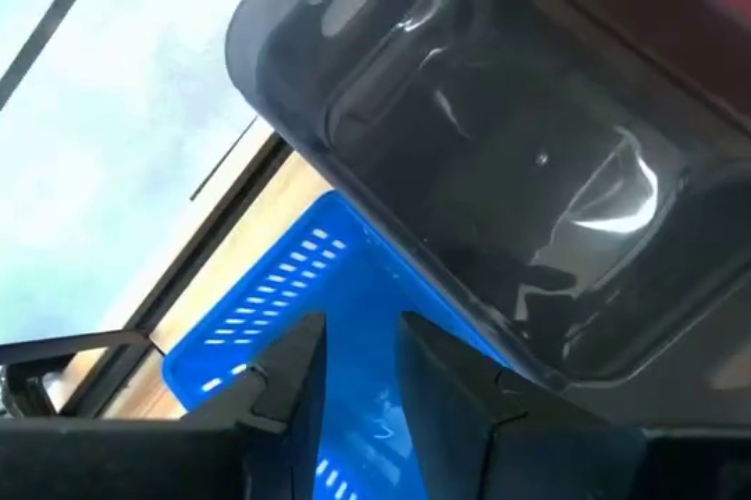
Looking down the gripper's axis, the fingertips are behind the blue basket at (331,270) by 12 cm.
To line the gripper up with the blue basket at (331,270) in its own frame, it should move 1 cm left and 3 cm down.
